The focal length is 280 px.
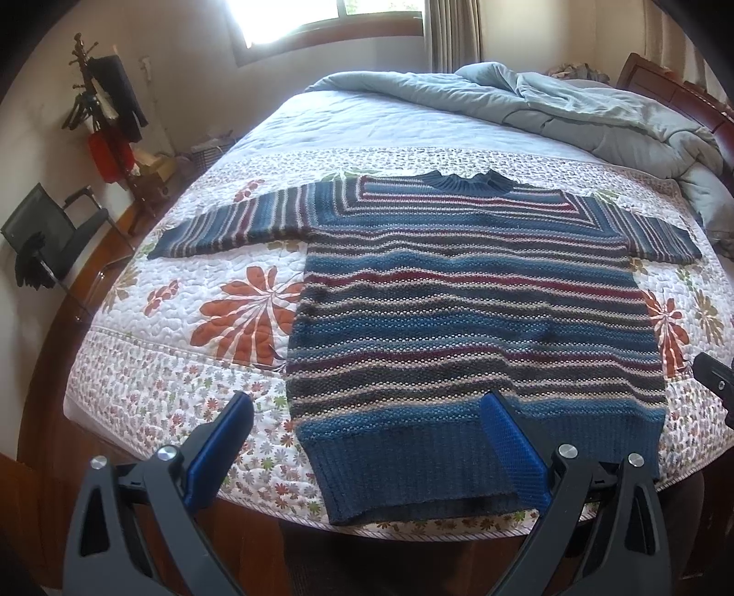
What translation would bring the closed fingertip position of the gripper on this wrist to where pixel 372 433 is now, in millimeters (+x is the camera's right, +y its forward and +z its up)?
(5, 104, -74)

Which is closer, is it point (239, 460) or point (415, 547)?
point (415, 547)

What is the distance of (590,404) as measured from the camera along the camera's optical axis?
21.9 cm

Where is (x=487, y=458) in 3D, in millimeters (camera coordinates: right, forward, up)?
(108, 209, -130)

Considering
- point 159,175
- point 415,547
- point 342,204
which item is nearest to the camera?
point 415,547

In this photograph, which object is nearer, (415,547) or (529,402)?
(415,547)

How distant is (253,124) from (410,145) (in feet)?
5.602

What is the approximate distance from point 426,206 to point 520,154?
0.428m

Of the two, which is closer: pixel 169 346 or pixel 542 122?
pixel 169 346

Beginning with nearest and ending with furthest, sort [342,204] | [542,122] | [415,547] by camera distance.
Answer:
[415,547] < [342,204] < [542,122]

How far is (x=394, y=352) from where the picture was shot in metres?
0.279

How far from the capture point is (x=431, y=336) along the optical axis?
0.934ft

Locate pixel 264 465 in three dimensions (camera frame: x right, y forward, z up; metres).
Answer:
(-0.101, 0.235, -0.152)

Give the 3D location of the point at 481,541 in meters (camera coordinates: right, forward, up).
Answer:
(0.108, 0.181, -0.215)

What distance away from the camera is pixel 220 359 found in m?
0.307

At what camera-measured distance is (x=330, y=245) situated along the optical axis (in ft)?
1.269

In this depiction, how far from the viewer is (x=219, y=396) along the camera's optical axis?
27.8 centimetres

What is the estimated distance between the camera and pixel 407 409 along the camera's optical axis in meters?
0.245

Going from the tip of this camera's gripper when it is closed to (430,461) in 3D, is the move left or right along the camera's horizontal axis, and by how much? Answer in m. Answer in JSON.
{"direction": "right", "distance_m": 0.056}

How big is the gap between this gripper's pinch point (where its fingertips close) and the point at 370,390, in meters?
0.134

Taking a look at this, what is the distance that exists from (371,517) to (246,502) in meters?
0.128

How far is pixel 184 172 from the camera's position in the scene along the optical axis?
1.776 meters

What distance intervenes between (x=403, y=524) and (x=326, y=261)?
0.321 meters

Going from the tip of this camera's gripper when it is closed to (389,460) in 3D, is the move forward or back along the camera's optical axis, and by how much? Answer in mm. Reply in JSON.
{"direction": "forward", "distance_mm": 88}

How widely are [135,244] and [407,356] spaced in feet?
6.706

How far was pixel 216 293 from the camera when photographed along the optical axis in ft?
1.184

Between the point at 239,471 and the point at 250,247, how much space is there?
0.330 meters
